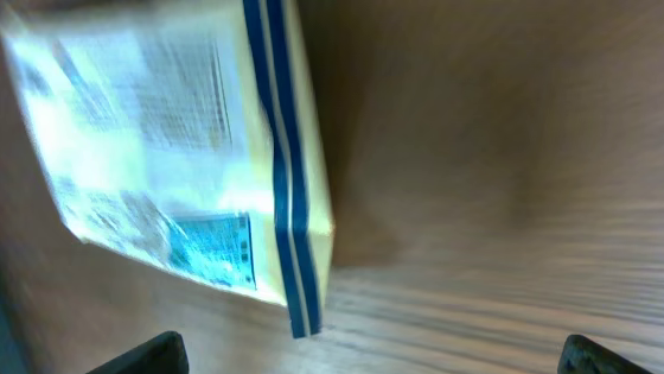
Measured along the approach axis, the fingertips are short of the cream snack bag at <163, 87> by 9 cm.
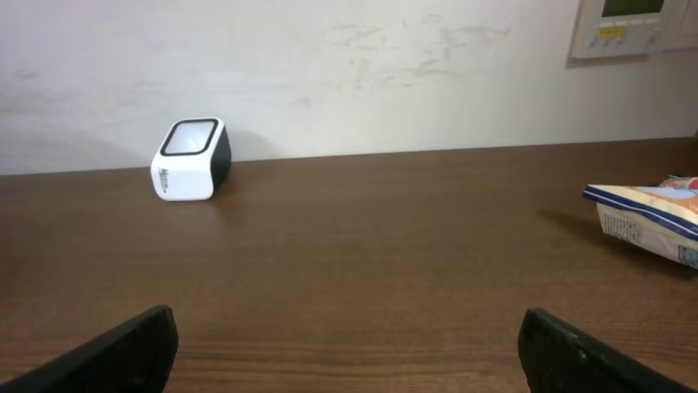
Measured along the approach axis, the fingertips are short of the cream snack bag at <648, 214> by 22 cm.
